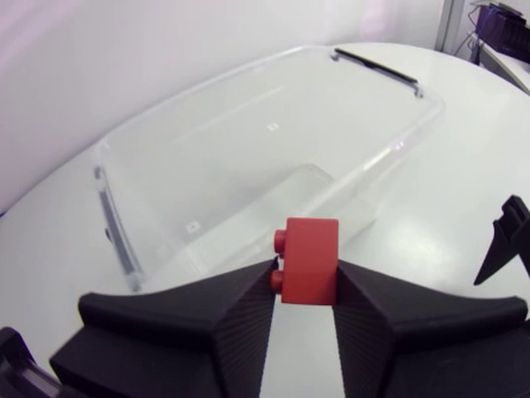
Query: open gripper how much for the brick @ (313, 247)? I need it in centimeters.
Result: 2.2cm
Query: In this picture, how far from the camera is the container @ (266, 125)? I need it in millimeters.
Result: 313mm
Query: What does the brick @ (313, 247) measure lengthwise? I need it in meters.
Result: 0.034m
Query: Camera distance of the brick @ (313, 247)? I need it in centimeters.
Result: 10.1cm
